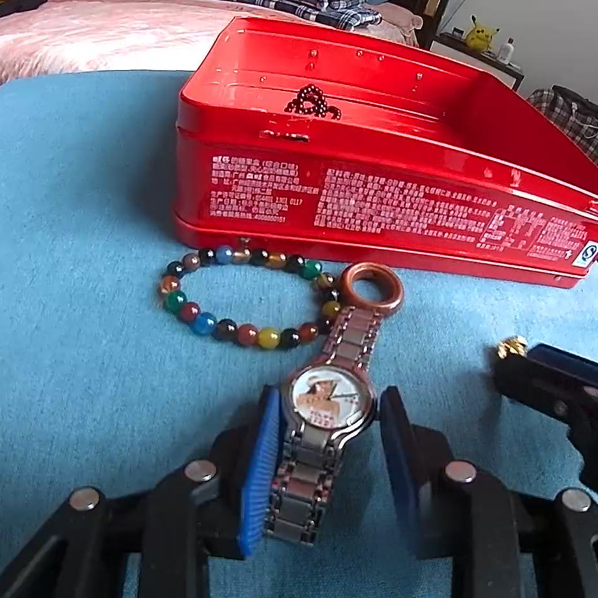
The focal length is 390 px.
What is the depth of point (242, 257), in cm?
16.3
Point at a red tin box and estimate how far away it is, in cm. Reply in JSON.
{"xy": [441, 172], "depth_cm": 14.7}
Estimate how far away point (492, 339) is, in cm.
17.2
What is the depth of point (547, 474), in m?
0.13
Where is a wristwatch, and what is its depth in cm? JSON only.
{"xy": [327, 399], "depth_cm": 11.7}
